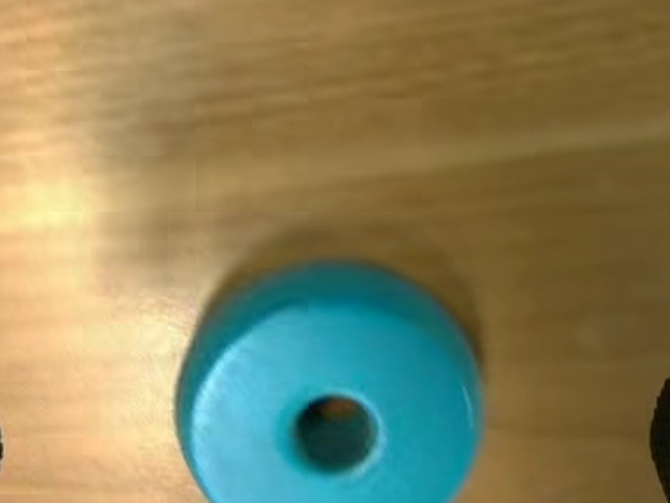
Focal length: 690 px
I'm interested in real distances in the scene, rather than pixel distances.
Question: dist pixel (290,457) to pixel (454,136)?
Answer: 7.2 centimeters

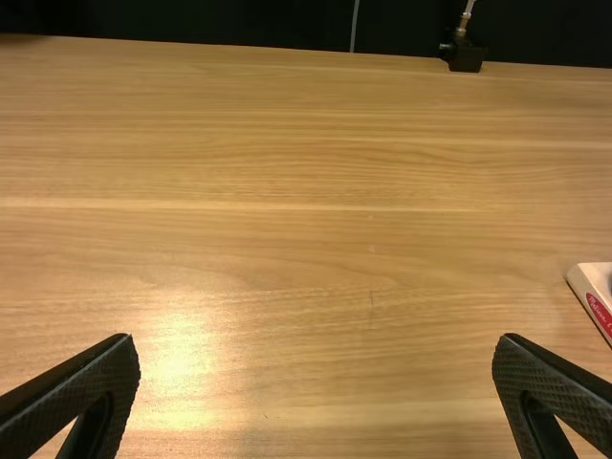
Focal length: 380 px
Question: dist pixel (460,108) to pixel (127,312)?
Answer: 42.8 centimeters

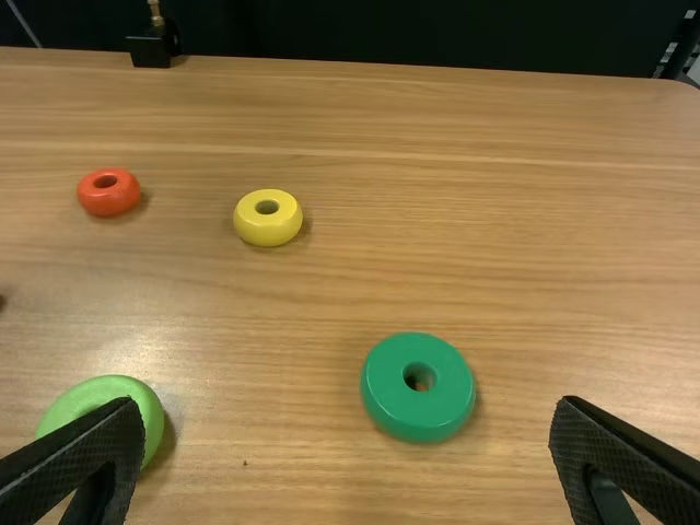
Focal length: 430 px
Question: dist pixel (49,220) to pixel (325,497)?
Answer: 28.0 centimeters

